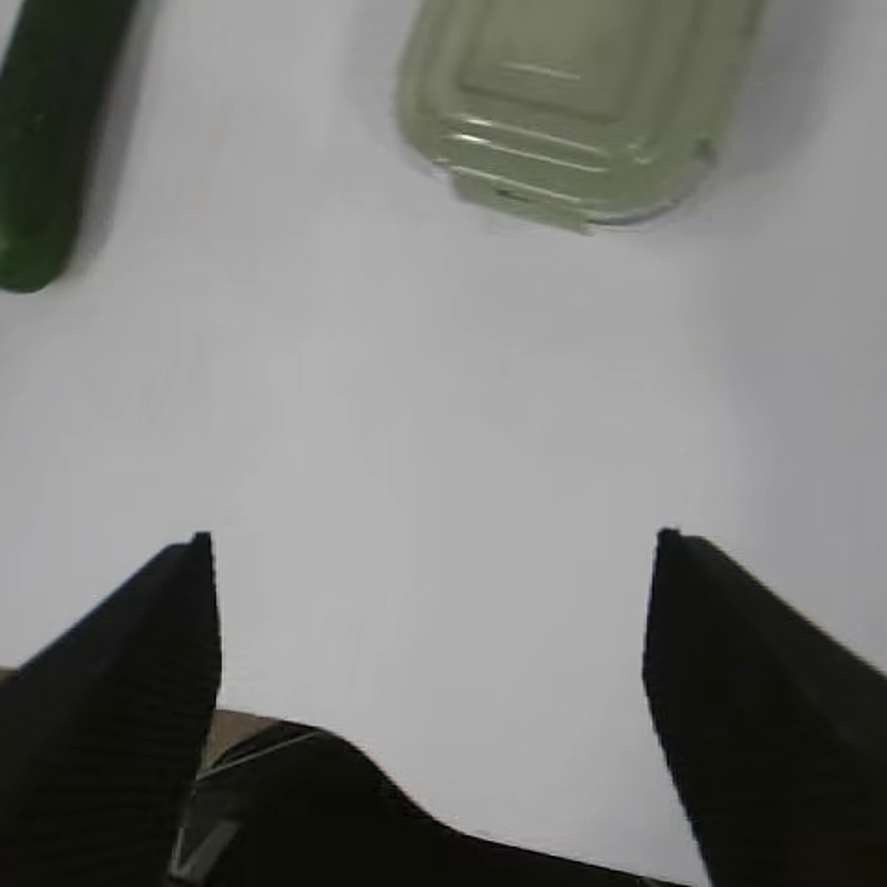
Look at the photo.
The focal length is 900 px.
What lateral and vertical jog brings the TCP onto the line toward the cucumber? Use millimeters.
156 millimetres to the left, 11 millimetres up
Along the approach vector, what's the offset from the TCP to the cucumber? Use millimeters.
~287 millimetres
